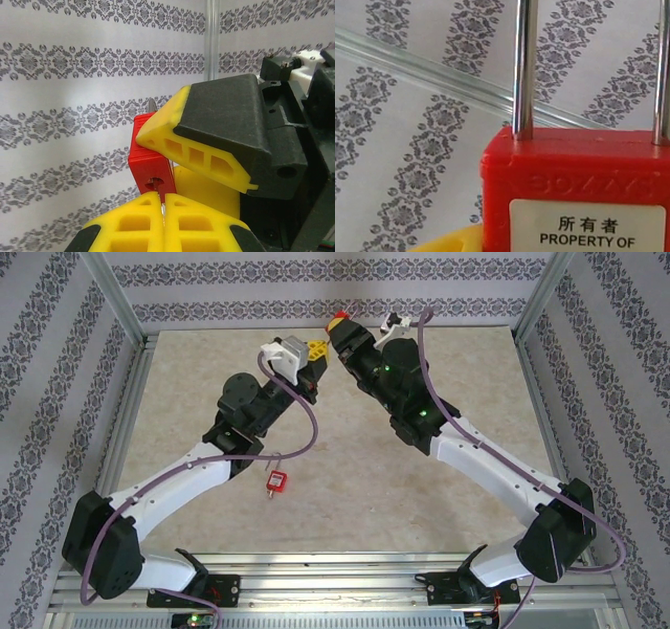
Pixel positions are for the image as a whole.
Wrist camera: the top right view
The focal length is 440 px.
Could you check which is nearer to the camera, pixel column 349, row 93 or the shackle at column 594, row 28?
shackle at column 594, row 28
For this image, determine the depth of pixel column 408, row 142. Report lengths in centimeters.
76.2
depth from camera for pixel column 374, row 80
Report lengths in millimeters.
789
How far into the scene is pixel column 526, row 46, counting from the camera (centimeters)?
8.0
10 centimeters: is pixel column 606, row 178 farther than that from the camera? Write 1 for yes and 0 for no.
0
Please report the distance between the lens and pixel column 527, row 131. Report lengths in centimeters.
8.4
